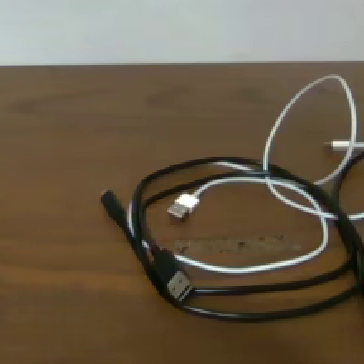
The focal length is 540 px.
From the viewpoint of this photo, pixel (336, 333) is 0.31 m away.
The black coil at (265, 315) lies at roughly 0.32 m from the camera.
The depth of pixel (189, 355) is 0.29 m.
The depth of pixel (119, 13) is 0.56 m.
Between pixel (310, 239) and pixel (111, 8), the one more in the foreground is pixel (310, 239).
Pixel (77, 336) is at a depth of 0.30 m.
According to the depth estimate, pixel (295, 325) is 0.31 m from the camera.
